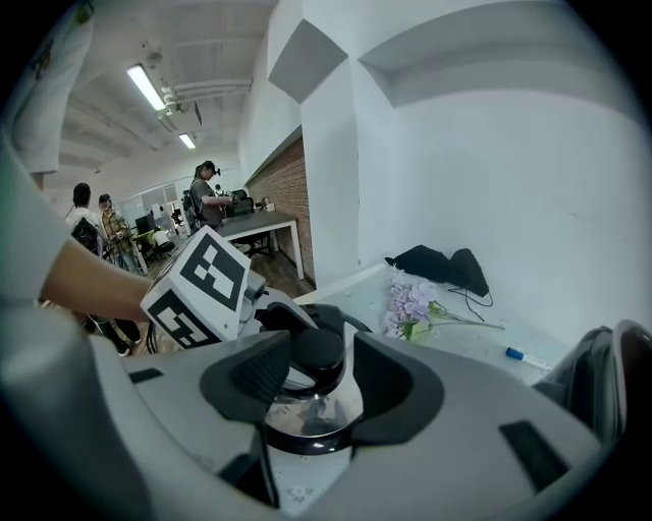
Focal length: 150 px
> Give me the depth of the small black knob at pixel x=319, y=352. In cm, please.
~16.3 centimetres
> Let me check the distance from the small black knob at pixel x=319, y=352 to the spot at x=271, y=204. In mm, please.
~2365 millimetres
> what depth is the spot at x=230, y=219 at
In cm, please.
~208.5 centimetres
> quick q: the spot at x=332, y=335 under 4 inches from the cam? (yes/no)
no
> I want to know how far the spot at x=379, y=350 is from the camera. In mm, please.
~66 millimetres
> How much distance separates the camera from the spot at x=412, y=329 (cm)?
~22.6 centimetres
